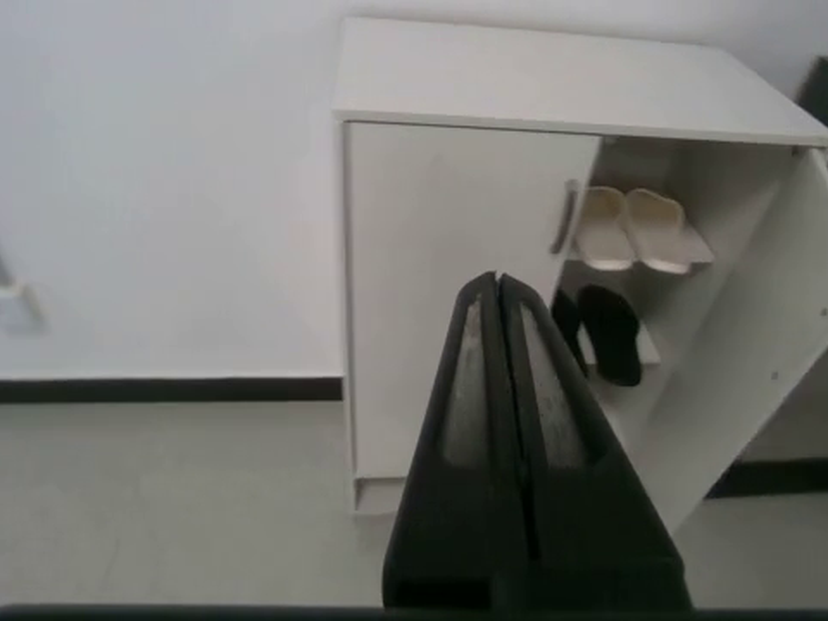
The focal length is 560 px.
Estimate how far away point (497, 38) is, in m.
0.665
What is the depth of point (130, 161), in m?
0.773
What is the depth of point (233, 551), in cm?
93.7
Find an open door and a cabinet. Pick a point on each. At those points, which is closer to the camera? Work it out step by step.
Open door: pixel (799, 328), depth ≈ 66.0 cm
Cabinet: pixel (558, 78), depth ≈ 58.7 cm
Comparison: 58.7 < 66.0
Closer: cabinet
